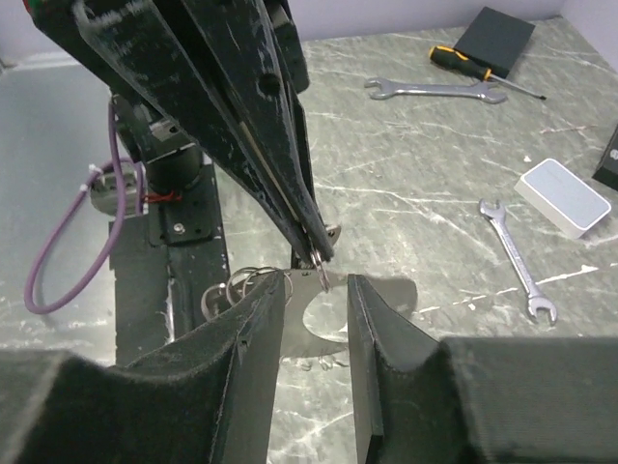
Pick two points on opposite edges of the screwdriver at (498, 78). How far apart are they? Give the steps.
True size ≈ 20.2 cm
Edges: (430, 51), (545, 97)
Size in pixels = √((545 - 430)² + (97 - 51)²) = 124 px
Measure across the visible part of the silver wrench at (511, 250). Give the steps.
True size ≈ 14.0 cm
Edges: (489, 207), (541, 309)
Size in pixels = √((541 - 489)² + (309 - 207)²) = 114 px
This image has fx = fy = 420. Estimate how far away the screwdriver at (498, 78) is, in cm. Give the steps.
Depth = focal length · true size / size in pixels = 420 · 20.2 / 124 = 68.4 cm
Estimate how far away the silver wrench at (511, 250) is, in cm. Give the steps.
Depth = focal length · true size / size in pixels = 420 · 14.0 / 114 = 51.6 cm
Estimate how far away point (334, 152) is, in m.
0.58
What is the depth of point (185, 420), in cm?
5.2
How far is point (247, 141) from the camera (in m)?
0.15
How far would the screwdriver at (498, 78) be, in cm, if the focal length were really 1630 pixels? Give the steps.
Depth = focal length · true size / size in pixels = 1630 · 20.2 / 124 = 265.5 cm
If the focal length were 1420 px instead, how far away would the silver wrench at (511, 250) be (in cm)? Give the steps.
Depth = focal length · true size / size in pixels = 1420 · 14.0 / 114 = 174.4 cm
